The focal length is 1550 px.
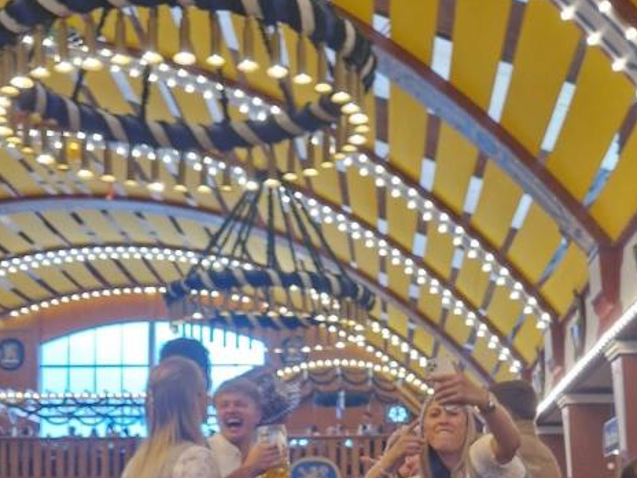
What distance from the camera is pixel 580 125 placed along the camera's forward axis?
12.9 m

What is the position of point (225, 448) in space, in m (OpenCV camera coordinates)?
(-0.28, 0.64, 4.74)

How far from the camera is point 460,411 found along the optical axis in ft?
12.1

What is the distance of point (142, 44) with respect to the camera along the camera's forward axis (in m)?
7.42

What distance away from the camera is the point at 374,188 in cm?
1927

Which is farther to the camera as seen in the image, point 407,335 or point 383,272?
point 407,335

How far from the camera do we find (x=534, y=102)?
1323 cm

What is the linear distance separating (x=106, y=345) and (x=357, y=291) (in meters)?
23.2

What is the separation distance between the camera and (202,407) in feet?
13.3

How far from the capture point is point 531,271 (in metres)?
17.9

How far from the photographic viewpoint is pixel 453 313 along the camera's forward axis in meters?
23.3

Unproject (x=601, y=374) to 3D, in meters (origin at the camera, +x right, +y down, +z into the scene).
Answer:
(3.05, 1.45, 16.68)

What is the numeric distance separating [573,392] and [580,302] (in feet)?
6.52

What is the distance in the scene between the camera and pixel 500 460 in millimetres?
3509

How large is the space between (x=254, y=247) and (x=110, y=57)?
62.7 feet

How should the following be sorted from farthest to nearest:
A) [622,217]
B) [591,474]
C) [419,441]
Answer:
[591,474] > [622,217] > [419,441]

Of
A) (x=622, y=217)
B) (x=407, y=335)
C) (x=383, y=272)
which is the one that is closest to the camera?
(x=622, y=217)

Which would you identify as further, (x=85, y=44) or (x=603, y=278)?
(x=603, y=278)

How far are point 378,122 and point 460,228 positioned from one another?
172 centimetres

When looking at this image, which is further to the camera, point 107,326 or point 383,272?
point 107,326

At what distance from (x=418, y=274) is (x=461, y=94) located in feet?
23.6

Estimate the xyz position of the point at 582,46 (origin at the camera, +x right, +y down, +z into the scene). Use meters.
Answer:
(2.02, -1.47, 11.91)

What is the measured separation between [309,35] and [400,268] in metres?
16.6
